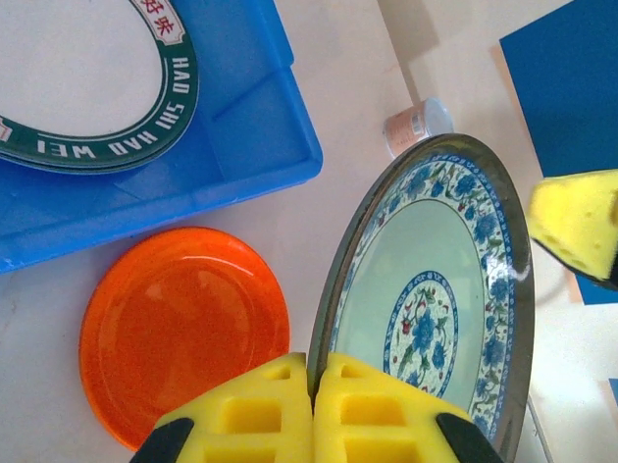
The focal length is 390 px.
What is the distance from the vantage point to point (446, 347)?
0.537 feet

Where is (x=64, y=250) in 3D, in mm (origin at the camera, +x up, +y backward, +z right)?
(-7, -144, -92)

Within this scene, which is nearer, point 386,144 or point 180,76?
point 180,76

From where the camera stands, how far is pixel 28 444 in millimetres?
199

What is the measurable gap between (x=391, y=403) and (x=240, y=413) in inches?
1.10

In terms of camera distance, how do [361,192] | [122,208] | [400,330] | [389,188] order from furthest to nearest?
[361,192]
[122,208]
[400,330]
[389,188]

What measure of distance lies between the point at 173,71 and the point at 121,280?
0.499 feet

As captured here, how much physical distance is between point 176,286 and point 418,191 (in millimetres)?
195

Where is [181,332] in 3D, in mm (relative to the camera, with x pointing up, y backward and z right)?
(-69, -264, -87)

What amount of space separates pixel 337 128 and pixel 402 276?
336 millimetres

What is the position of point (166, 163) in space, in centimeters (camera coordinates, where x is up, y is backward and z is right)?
(4.9, -27.9, -10.3)

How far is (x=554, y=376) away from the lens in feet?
2.104

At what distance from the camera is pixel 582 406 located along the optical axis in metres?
0.630

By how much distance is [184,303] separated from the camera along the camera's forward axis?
269 mm

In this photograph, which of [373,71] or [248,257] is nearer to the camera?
[248,257]

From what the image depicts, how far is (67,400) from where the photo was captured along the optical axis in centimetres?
21.4

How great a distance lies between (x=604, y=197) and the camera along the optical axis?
18.6 cm

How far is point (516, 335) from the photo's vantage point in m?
0.188

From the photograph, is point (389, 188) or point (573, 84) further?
point (573, 84)

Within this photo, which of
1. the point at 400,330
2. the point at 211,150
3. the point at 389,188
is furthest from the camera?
the point at 211,150

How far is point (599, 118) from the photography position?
50.4 cm

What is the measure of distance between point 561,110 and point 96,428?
628mm

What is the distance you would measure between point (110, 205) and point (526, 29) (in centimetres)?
57.2
